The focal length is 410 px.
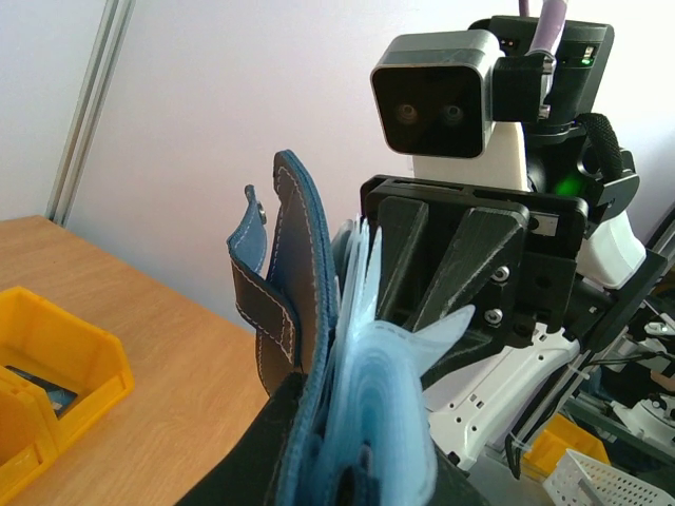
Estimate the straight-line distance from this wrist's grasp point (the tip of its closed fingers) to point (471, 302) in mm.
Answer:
93

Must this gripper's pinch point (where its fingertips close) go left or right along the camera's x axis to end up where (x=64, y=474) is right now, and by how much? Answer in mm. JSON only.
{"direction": "left", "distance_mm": 267}

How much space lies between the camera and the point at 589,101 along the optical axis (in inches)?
9.31

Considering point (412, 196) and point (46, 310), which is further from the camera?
point (46, 310)

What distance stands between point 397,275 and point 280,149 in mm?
626

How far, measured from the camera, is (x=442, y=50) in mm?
142

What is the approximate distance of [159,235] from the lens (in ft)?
2.672

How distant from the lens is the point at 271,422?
0.229 ft

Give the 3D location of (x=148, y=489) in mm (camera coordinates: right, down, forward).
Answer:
(-195, 252, 429)

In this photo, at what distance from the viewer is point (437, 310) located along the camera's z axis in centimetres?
13.9

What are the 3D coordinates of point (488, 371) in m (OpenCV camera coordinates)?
(0.179, 0.141, 0.475)

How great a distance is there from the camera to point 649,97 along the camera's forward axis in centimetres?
62.9

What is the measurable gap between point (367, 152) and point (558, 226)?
573mm

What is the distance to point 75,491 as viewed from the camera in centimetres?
39.7

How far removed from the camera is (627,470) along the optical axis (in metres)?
1.210

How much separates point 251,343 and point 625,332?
0.658m

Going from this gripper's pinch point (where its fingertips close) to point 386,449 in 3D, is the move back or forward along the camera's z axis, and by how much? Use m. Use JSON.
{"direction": "back", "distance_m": 0.034}

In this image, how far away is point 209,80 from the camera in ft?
2.412

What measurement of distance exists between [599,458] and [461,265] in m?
0.944

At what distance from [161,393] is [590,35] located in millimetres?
584

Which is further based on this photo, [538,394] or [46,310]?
[538,394]

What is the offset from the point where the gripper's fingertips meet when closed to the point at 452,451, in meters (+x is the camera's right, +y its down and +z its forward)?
(0.130, 0.189, 0.358)

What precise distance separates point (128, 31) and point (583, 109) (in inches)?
30.87

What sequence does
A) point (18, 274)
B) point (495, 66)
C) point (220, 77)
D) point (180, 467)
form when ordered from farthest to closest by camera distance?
1. point (220, 77)
2. point (18, 274)
3. point (180, 467)
4. point (495, 66)

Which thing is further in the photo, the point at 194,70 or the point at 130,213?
the point at 130,213

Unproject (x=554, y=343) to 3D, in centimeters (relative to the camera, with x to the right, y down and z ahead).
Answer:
(24.4, 10.3, 45.5)

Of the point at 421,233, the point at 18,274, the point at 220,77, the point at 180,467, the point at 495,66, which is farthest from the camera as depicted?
the point at 220,77
